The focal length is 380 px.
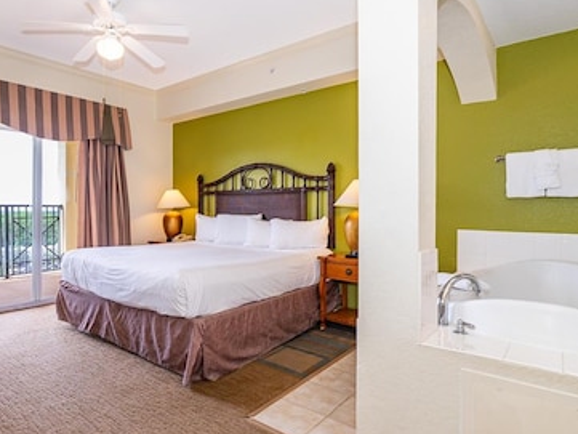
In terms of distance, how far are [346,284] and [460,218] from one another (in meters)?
1.24

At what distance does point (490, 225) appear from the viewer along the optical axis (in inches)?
134

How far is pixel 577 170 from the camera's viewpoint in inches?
120

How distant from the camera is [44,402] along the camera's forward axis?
2.04 m

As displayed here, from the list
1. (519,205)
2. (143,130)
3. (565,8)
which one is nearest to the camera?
(565,8)

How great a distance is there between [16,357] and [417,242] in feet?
9.38

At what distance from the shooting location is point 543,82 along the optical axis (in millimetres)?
3156

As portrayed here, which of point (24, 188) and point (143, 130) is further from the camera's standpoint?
point (143, 130)

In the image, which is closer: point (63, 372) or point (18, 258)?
point (63, 372)

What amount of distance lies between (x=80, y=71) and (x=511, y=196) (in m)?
4.52

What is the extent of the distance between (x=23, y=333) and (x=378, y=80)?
3.47 m

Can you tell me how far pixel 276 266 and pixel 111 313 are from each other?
137cm

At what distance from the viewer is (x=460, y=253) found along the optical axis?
138 inches

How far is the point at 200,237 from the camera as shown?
4.67m

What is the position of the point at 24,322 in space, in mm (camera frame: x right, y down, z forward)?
(-2584, 1025, 3415)

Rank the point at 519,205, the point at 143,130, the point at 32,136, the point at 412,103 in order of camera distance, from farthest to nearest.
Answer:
the point at 143,130, the point at 32,136, the point at 519,205, the point at 412,103

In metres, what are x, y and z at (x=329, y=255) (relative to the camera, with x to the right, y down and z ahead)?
(0.33, 0.36, 3.83)

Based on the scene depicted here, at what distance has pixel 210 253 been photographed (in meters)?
3.57

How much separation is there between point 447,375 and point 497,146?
2.39 metres

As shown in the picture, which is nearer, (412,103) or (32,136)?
(412,103)

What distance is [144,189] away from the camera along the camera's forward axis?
16.9 feet

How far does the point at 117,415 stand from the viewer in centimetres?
198

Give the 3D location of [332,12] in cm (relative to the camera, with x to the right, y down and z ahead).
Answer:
(33, -174, 328)
